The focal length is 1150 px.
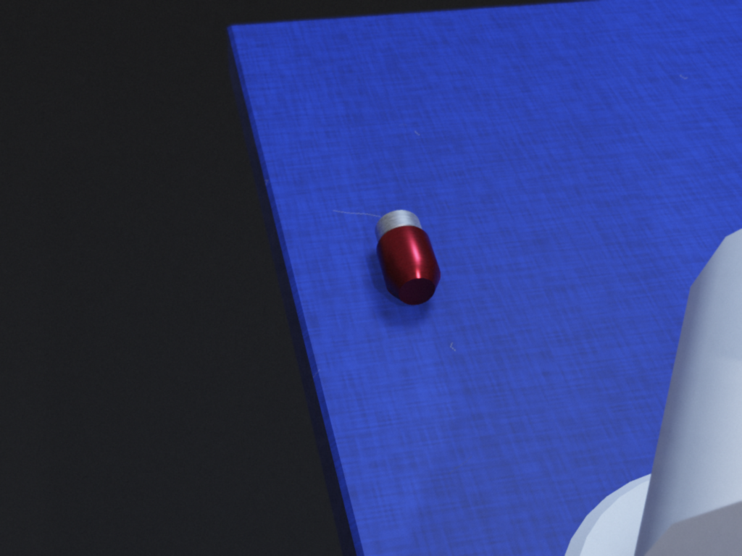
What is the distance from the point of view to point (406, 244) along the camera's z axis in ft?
1.417

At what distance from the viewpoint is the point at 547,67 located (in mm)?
569

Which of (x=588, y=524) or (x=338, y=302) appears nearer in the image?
(x=588, y=524)

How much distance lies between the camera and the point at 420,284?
16.78 inches

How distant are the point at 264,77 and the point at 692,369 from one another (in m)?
0.336

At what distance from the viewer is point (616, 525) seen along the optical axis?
0.325 metres

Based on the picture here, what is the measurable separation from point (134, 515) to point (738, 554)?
119.3 centimetres

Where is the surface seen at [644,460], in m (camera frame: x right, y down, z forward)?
(0.092, 0.061, 0.388)

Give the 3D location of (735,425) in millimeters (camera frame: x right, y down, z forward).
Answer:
(73, 29, 230)

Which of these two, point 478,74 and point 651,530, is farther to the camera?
point 478,74

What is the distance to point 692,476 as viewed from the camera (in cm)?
22.8

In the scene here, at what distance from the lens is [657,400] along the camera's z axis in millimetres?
408

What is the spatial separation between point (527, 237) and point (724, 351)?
0.729ft

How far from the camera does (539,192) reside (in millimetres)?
494

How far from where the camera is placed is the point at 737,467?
0.220 meters

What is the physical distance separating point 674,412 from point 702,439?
25 millimetres

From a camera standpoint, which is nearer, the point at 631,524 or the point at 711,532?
the point at 711,532
